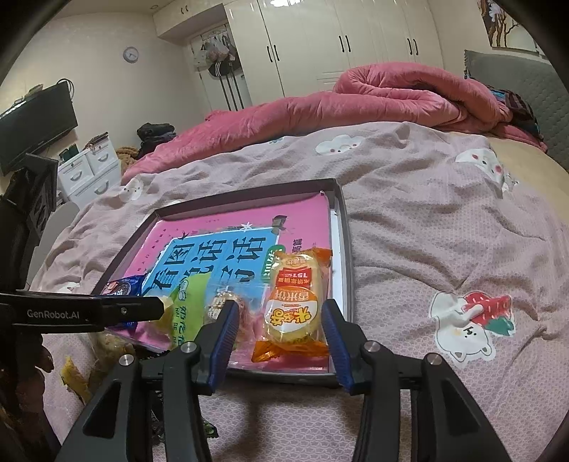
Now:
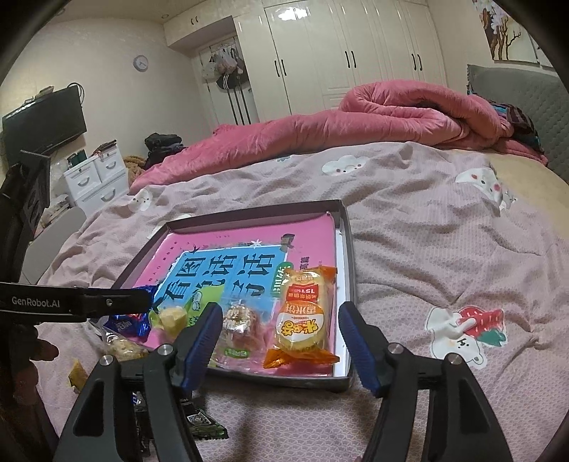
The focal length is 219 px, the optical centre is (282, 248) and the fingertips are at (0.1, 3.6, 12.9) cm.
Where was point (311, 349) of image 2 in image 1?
[304, 341]
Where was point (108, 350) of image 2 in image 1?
[94, 344]
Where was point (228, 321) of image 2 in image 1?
[213, 309]
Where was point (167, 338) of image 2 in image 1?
[155, 330]
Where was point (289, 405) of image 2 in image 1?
[281, 402]
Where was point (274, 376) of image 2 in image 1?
[262, 371]
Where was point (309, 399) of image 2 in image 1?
[303, 396]
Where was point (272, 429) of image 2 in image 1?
[264, 428]
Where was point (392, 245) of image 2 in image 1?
[391, 225]
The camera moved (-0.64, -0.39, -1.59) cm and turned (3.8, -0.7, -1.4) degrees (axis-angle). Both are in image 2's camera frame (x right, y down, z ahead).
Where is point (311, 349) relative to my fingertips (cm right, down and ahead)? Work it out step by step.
Same point in image 1: (304, 341)
Lens distortion: too large to triangulate
Depth ≈ 13.0 cm
Right of the camera ≈ 1.9 cm
Down from the camera ≈ 6.5 cm
From the fingertips = (right, down, depth) - fingertips = (1.9, 6.5, 13.0) - (0.1, 3.6, 12.9) = (1.8, 2.9, 0.1) cm
Between the fingers? no
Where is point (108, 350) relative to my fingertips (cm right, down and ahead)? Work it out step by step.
Same point in image 1: (94, 344)
Lens distortion: too large to triangulate
Depth ≈ 13.2 cm
Right of the camera ≈ -15.5 cm
Down from the camera ≈ 9.1 cm
From the fingertips = (right, down, depth) - fingertips = (-15.5, 9.1, 13.2) - (0.1, 3.6, 12.9) = (-15.6, 5.5, 0.3) cm
Between the fingers? no
